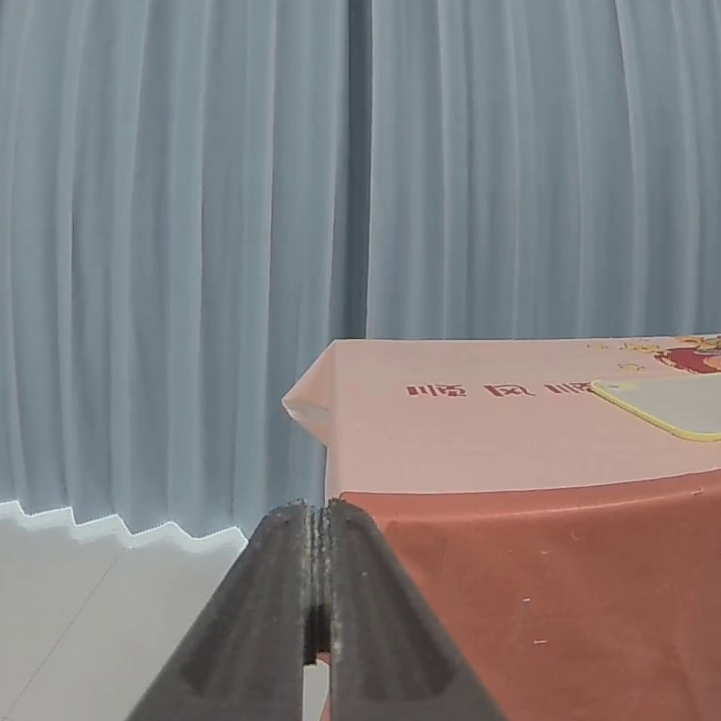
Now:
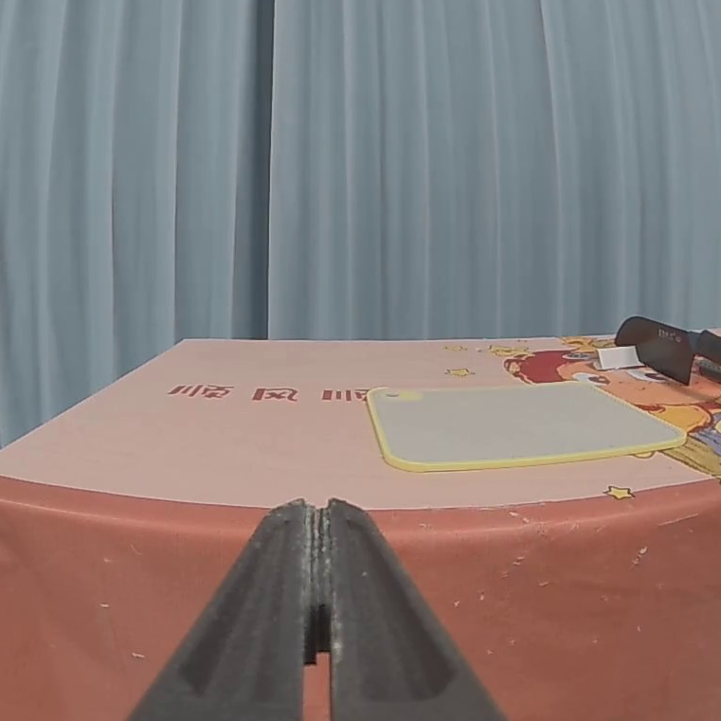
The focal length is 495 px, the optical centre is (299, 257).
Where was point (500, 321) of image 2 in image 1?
[581, 321]
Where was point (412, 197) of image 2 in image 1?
[502, 201]
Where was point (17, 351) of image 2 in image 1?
[90, 351]
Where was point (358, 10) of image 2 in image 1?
[450, 17]
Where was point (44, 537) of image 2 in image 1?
[474, 547]
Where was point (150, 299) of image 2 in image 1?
[239, 299]
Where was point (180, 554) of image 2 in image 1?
[608, 531]
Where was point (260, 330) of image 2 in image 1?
[353, 330]
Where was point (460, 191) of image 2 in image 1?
[546, 197]
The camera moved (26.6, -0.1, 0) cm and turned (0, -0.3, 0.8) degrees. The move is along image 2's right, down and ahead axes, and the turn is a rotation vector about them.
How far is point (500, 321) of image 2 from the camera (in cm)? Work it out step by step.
Match in image 1: (581, 321)
Lens distortion: too large to triangulate
Estimated depth: about 131.3 cm
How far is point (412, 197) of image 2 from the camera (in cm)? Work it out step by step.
Match in image 1: (502, 201)
Lens distortion: too large to triangulate
Estimated depth: about 132.5 cm
